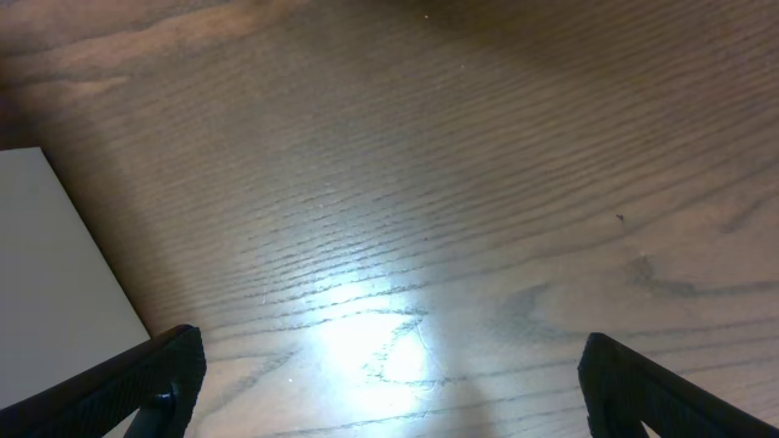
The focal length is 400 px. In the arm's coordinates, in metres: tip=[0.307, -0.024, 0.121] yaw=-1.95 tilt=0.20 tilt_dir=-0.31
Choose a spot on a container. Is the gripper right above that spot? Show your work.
Container: pixel (49, 268)
Where the gripper would land: (390, 225)
Error right in the image ≈ -0.175 m
Error up in the image ≈ -0.015 m
Image right, in the arm's axes = (cos(yaw), sin(yaw)) = (cos(-1.95), sin(-1.95)) = (-0.370, -0.929)
Image up, in the arm's axes = (-sin(yaw), cos(yaw)) = (0.929, -0.370)
Move = error right × image right + error up × image up = -0.175 × (-0.370, -0.929) + (-0.015) × (0.929, -0.370) = (0.051, 0.168) m
Target = tip + move = (0.307, -0.024) + (0.051, 0.168) = (0.358, 0.144) m
Length of the move = √(0.051² + 0.168²) = 0.176 m
Lined up (within 0.02 m)? 0.176 ≥ 0.02, so no
